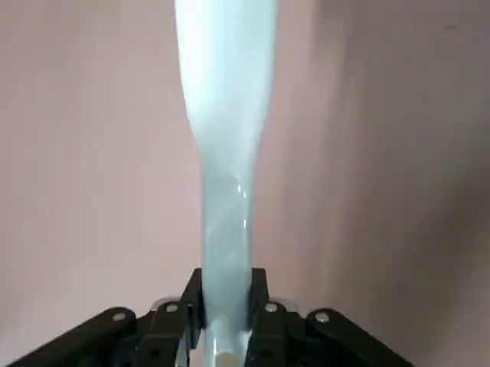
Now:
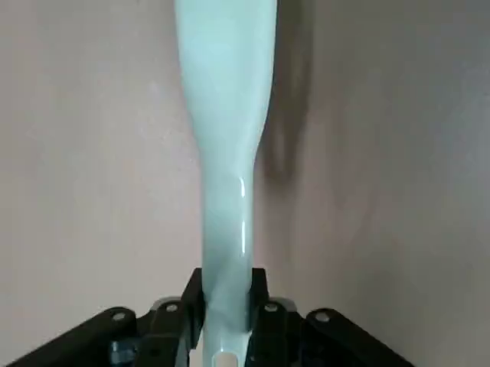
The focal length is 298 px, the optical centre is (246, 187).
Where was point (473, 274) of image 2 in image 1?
[325, 284]
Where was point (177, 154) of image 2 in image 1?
[139, 156]
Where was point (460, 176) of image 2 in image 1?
[313, 209]
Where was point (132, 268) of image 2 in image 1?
[100, 225]
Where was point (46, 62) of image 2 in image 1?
[76, 88]
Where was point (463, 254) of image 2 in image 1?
[317, 267]
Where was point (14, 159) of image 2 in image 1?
[46, 138]
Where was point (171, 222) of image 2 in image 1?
[130, 199]
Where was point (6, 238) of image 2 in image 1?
[28, 186]
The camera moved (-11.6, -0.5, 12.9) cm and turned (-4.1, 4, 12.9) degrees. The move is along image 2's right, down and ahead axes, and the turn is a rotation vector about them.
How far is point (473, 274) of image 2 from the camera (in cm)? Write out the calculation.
In image 1: (325, 284)
Lens distortion: small
With the camera's turn undone = (325, 284) rotated by (4.1, -4, -12.9) degrees = (319, 243)
Shift in x = 319 - 473 = -154 px
Pixels from centre = 319 - 246 = 73 px
Depth = (focal length * move right - pixels from centre * move ahead) / shift = (298 * (-11.6) - 73 * 12.9) / (-154) = (-3456.8 - 941.7) / (-154) = -4398.5 / (-154) = 28.6 cm
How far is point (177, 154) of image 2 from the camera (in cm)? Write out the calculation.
In image 1: (139, 156)
Lens distortion: small
With the camera's turn undone = (139, 156) rotated by (4.1, -4, -12.9) degrees = (107, 161)
Shift in x = 107 - 177 = -70 px
Pixels from centre = 107 - 246 = -139 px
Depth = (focal length * move right - pixels from centre * move ahead) / shift = (298 * (-11.6) - (-139) * 12.9) / (-70) = (-3456.8 - (-1793.1)) / (-70) = -1663.7 / (-70) = 23.8 cm
